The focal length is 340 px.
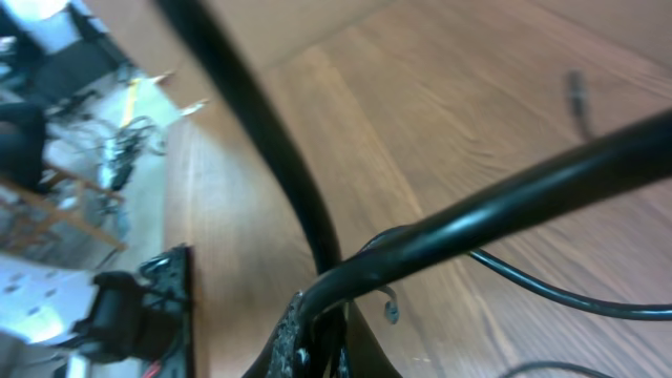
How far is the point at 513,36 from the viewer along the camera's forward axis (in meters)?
0.593

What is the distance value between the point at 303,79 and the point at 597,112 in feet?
1.731

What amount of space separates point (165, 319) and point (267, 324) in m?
0.132

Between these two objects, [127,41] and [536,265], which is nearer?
[536,265]

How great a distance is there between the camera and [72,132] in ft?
10.219

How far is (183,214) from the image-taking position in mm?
634

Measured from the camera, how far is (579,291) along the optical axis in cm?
34.8

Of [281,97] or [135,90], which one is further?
[135,90]

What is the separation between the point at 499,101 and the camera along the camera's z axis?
52.2cm

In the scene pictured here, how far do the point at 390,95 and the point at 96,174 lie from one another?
8.809 ft

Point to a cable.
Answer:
(504,194)

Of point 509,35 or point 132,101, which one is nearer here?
point 509,35

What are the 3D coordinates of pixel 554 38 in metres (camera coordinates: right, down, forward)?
(0.366, -0.245, 0.555)

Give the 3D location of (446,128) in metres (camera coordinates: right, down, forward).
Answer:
(0.177, -0.091, 0.529)

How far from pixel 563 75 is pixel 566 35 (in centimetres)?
9.7

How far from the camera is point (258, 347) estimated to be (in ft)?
1.430

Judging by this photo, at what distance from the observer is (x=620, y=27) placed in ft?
1.643

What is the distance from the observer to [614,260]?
0.352m
